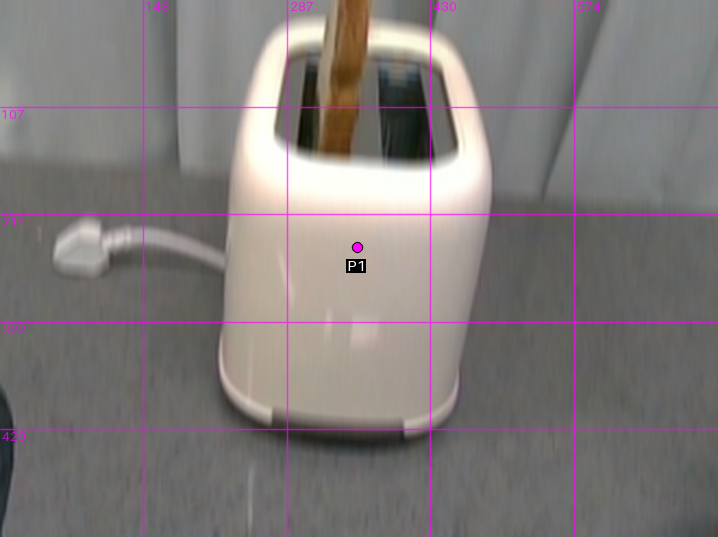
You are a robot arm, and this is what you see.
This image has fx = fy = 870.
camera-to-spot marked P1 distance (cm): 40
